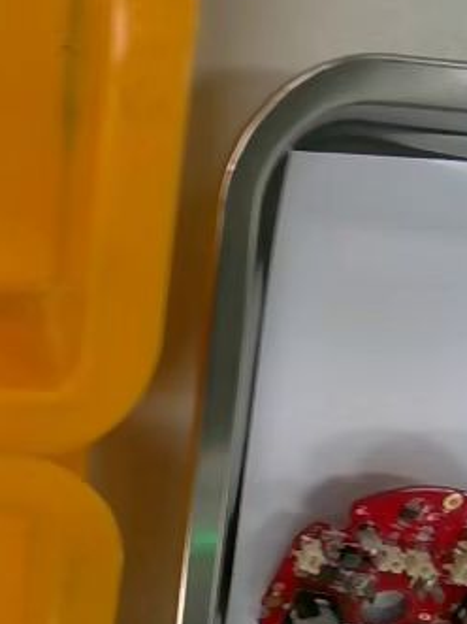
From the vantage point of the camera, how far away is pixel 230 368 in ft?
0.661

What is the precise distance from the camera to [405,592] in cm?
26.0

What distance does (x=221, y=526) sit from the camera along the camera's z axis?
0.704 ft

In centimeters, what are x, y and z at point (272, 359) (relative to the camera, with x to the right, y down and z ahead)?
(1.2, 1.5, 23.3)

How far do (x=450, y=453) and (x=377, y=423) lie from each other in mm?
31

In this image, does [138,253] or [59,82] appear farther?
[59,82]

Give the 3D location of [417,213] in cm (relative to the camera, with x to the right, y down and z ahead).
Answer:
(5.4, -2.9, 23.2)

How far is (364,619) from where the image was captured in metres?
0.264

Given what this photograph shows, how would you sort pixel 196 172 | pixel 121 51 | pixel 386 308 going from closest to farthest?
pixel 121 51 → pixel 196 172 → pixel 386 308

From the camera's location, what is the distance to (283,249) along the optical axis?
22.4cm

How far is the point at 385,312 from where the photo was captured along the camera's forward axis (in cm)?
23.8

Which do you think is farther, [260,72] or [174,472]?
[174,472]

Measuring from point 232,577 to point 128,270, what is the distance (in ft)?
0.473

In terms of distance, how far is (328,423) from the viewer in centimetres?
24.4

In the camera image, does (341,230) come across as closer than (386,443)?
Yes

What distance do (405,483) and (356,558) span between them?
0.105 feet

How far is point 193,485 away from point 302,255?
0.247 feet

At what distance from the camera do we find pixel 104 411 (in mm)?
157

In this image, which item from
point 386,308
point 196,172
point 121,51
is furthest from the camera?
point 386,308

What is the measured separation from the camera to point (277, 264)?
22.5cm

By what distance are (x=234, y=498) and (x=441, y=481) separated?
0.245 ft

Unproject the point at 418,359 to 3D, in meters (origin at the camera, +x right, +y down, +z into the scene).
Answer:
(0.059, 0.016, 0.246)
